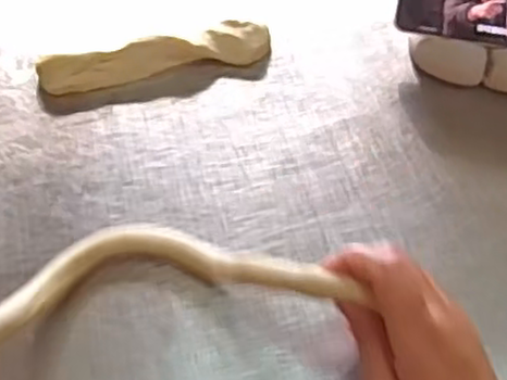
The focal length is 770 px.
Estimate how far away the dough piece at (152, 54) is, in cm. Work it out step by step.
Edge pixels: (35, 76), (270, 39)
Actual size ≈ 17.9 cm
Apparent size = √((270 - 35)² + (76 - 39)²) = 238 px
Depth = focal length · actual size / apparent size = 770 · 17.9 / 238 = 57.9 cm
